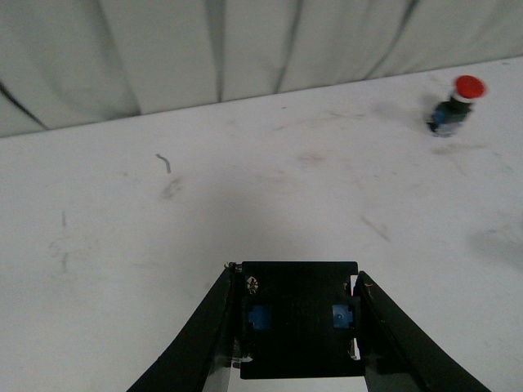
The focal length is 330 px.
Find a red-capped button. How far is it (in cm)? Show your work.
Location: (471, 87)
Endpoints: (456, 86), (485, 86)
Apparent span = 485 − 456 = 29 px
Actual span ≈ 3.5 cm
Distance = focal length × actual span ÷ apparent span = 330 × 3.5 ÷ 29 = 39.8 cm
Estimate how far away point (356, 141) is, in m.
0.428
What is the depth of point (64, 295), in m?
0.311
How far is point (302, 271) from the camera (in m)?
0.088
